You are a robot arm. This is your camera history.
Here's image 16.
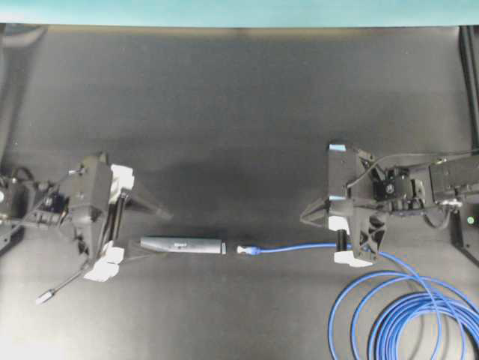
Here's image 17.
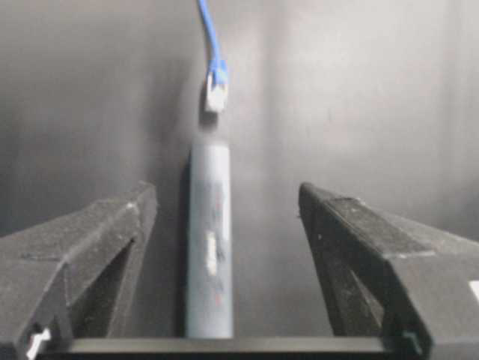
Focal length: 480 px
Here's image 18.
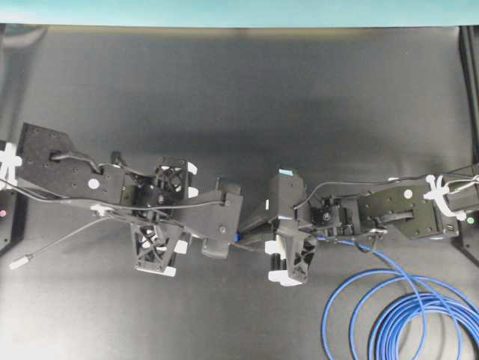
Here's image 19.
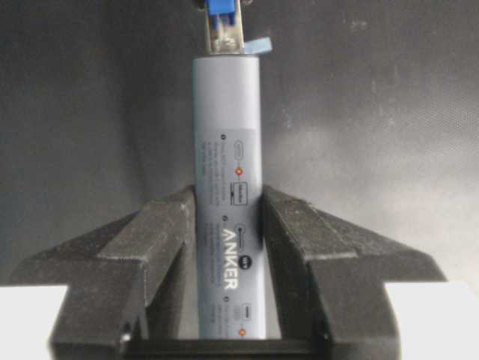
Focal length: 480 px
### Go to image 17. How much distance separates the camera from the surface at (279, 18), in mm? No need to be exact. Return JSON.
{"answer_mm": 334}

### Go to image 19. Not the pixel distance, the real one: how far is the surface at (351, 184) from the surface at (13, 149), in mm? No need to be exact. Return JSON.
{"answer_mm": 150}

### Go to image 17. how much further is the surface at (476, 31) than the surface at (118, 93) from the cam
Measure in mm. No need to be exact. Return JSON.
{"answer_mm": 63}

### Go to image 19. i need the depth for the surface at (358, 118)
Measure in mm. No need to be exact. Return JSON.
{"answer_mm": 206}

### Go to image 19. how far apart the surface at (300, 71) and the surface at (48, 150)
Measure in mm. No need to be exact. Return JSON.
{"answer_mm": 116}

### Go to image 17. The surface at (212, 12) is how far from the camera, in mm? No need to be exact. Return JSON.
{"answer_mm": 325}

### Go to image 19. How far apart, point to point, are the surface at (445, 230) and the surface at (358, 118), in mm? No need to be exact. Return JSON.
{"answer_mm": 62}

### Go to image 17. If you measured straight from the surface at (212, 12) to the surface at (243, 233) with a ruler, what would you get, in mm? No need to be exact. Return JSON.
{"answer_mm": 152}

